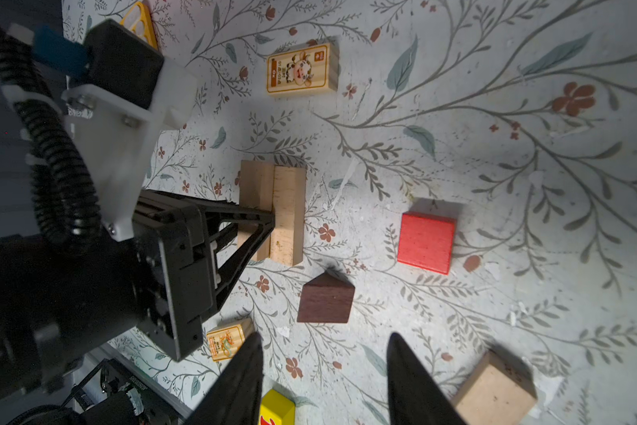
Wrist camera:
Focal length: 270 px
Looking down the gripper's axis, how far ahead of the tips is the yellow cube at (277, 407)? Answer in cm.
It's 6.9 cm.

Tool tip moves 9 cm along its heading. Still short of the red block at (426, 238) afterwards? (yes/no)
No.

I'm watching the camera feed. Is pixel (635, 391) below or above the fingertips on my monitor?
In the photo, pixel (635, 391) is below the fingertips.

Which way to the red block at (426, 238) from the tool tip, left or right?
I'm going with right.

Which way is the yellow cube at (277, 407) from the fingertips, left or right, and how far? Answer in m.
0.041 m to the left, approximately.

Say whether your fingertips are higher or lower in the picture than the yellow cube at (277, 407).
In the picture, the fingertips appear higher than the yellow cube at (277, 407).

